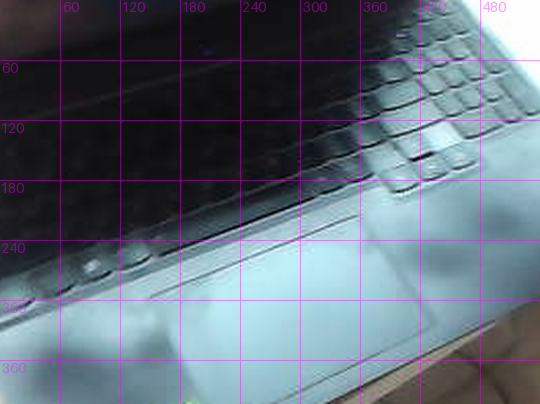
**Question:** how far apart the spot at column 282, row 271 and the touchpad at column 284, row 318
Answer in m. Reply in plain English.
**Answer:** I get 0.027 metres.

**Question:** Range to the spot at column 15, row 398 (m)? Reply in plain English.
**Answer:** The depth is 0.420 metres.

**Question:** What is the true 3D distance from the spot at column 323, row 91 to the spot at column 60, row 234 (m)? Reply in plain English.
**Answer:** Close to 0.175 metres.

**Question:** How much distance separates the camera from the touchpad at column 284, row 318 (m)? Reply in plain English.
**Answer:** The depth is 0.454 metres.

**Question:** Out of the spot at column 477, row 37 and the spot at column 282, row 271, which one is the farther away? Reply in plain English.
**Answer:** The spot at column 477, row 37 is the more distant one.

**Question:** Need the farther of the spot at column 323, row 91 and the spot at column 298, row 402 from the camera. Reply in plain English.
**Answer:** It's the spot at column 323, row 91.

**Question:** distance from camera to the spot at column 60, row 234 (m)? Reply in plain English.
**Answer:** About 0.473 metres from the camera.

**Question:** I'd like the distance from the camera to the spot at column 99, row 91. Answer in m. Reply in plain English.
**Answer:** Depth: 0.532 metres.

